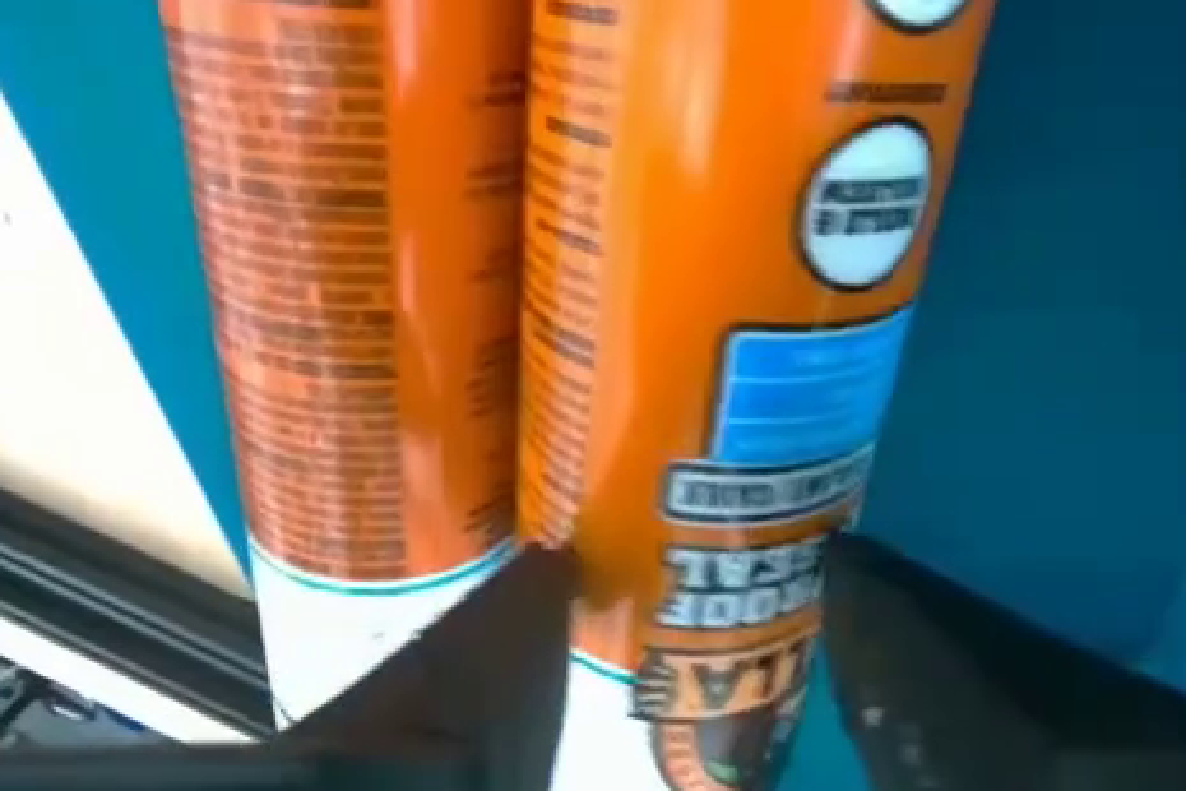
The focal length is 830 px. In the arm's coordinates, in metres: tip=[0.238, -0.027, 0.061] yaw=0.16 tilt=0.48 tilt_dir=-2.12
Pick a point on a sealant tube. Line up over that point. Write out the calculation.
Sealant tube: at (343, 44)
Going straight down, the gripper lands at: (690, 556)
Error right in the image: about -0.041 m
Error up in the image: about 0.060 m
Image right, in the arm's axes = (cos(yaw), sin(yaw)) = (cos(0.16), sin(0.16)) = (0.987, 0.159)
Image up, in the arm's axes = (-sin(yaw), cos(yaw)) = (-0.159, 0.987)
Move = error right * image right + error up * image up = -0.041 * (0.987, 0.159) + 0.060 * (-0.159, 0.987) = (-0.050, 0.053) m
Target = tip + move = (0.238, -0.027) + (-0.050, 0.053) = (0.188, 0.026) m
Distance to move = sqrt((-0.050)^2 + 0.053^2) = 0.073 m
Lined up before the move (within 0.02 m)? 0.073 >= 0.02, so no
